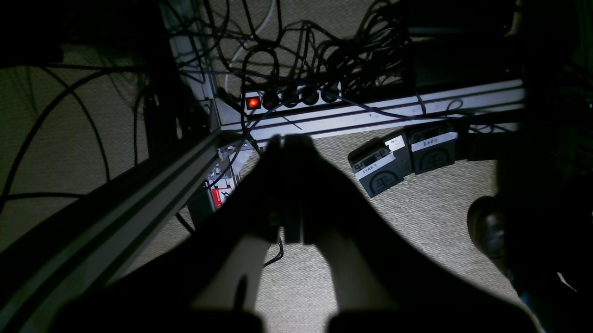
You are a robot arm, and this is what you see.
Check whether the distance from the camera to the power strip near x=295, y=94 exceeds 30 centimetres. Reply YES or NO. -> YES
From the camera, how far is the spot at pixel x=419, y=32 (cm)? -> 51.2 centimetres
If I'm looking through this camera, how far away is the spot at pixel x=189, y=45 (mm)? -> 522 millimetres
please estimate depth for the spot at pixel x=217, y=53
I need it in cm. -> 58.4 centimetres
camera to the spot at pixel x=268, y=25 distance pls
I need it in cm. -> 56.1 centimetres
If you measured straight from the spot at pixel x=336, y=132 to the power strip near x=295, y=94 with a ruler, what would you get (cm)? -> 12.6 centimetres
